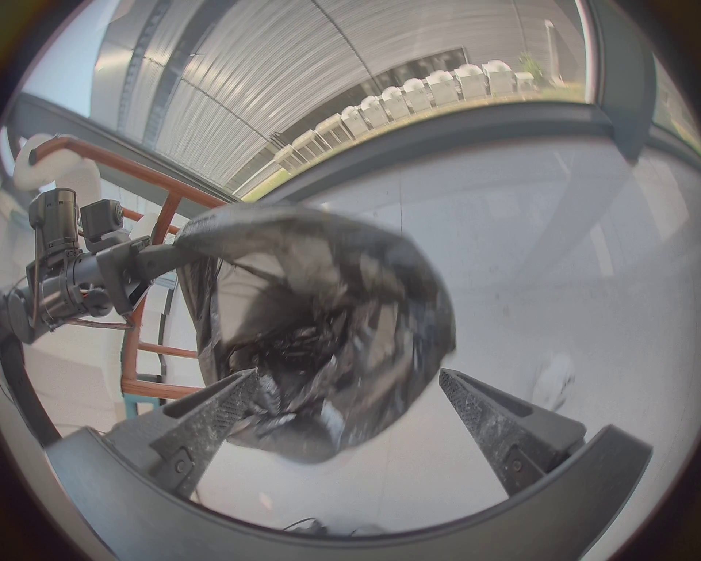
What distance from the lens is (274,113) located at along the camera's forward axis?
16.71 inches

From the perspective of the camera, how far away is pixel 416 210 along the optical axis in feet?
1.353

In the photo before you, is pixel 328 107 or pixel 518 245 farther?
pixel 328 107

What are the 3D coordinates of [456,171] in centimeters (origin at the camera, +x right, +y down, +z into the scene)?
(25.5, -26.4, 37.8)

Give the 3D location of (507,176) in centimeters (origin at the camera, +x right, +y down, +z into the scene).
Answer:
(34.5, -22.9, 30.6)

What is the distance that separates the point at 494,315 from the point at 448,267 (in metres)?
0.122

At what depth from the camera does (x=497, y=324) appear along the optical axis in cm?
26.7

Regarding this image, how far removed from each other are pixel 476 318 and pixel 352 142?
589mm

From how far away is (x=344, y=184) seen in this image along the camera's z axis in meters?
0.578

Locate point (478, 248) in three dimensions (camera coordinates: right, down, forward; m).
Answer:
(0.245, -0.063, 0.316)

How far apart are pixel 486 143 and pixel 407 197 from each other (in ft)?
0.854

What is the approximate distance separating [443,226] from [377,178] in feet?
0.846

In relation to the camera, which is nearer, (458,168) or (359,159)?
(458,168)

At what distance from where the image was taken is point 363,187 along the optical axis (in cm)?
52.6

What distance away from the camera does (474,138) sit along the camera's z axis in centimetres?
34.3

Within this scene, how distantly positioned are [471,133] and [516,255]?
31.6cm

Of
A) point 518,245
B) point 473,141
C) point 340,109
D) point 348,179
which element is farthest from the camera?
point 348,179

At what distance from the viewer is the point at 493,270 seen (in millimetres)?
292

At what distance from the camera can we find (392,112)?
40.1 cm

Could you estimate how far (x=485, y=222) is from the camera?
0.318 metres

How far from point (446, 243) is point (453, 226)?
0.042 metres

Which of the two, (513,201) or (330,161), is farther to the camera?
(330,161)

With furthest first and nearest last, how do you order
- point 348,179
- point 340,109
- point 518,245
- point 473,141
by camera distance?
point 348,179 > point 340,109 > point 473,141 > point 518,245
